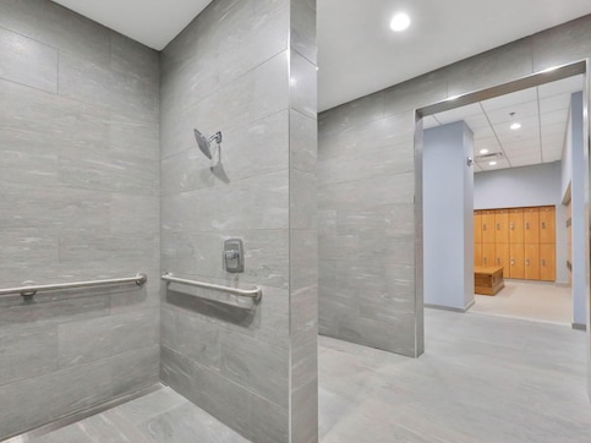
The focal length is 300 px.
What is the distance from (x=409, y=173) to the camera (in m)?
3.07

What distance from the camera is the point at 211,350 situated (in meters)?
2.02

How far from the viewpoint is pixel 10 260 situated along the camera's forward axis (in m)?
1.89

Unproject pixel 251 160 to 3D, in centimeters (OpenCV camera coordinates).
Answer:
(-26, -35, 179)

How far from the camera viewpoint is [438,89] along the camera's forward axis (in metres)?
2.93

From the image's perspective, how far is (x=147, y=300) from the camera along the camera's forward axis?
246 centimetres

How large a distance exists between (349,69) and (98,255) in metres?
2.71

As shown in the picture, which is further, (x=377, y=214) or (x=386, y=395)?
(x=377, y=214)

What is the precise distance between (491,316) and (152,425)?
15.4ft

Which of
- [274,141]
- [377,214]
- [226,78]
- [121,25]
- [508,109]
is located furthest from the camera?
[508,109]

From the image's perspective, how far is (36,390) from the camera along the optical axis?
1.92 metres

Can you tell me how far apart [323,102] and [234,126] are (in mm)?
2041

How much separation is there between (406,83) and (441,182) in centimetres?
226

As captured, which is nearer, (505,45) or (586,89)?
(586,89)

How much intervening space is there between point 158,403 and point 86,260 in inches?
46.1

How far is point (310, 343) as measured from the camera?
1.66m

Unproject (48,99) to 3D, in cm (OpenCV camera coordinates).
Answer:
(-164, -80, 209)

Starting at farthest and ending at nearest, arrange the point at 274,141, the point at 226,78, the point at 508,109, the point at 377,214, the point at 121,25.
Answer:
the point at 508,109 > the point at 377,214 > the point at 121,25 > the point at 226,78 > the point at 274,141

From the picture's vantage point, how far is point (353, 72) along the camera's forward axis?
300cm

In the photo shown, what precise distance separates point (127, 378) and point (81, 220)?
1.25 m

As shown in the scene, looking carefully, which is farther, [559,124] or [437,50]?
[559,124]

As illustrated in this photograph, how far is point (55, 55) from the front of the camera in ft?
7.00

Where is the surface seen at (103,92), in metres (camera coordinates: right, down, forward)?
(-1.43, -0.96, 2.33)
